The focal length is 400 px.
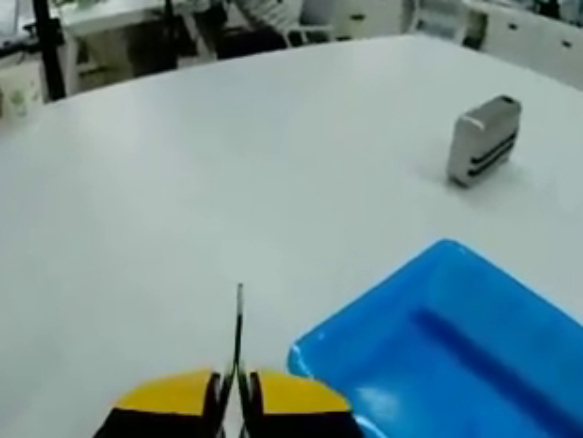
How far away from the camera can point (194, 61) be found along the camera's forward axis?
83.62 inches

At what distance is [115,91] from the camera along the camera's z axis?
22.51 inches

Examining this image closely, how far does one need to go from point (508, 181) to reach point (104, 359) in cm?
39.2

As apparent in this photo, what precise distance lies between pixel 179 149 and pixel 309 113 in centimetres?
17.6

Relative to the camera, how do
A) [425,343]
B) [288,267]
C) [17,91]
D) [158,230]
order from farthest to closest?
[17,91] > [158,230] > [288,267] > [425,343]

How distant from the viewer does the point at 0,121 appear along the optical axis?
0.484 meters

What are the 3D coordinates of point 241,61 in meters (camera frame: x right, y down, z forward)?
(-0.090, -0.299, 0.709)

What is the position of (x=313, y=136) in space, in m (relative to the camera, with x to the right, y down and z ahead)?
(0.025, -0.091, 0.437)

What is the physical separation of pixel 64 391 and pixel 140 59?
99.75 inches

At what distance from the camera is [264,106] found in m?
0.509

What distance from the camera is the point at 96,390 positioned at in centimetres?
18.3

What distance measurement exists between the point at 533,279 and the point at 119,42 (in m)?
2.691

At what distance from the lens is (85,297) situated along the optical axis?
235 millimetres

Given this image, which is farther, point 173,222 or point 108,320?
point 173,222

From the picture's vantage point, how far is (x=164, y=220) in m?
0.307

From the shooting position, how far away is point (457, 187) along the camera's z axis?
0.359 m

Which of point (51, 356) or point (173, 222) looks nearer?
point (51, 356)

